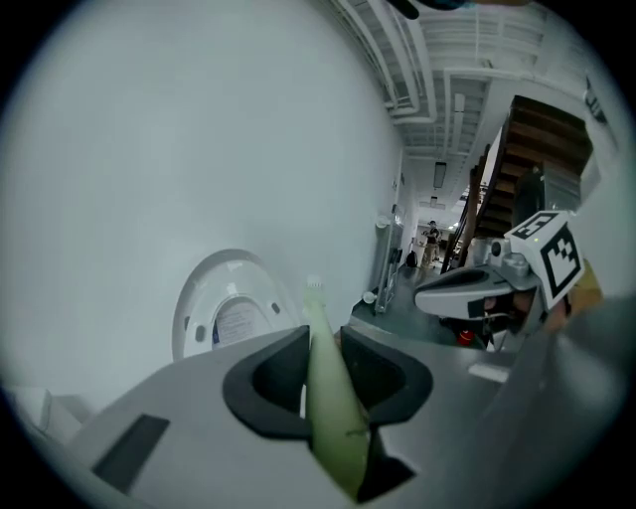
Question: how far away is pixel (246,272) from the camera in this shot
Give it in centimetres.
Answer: 41.7 centimetres

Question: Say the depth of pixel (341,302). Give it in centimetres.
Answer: 117.3 centimetres

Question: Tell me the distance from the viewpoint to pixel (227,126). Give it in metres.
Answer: 0.315 metres

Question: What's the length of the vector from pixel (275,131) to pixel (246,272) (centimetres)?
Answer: 49.4 centimetres

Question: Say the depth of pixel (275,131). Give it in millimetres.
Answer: 436 millimetres

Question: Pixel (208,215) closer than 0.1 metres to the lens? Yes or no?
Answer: no

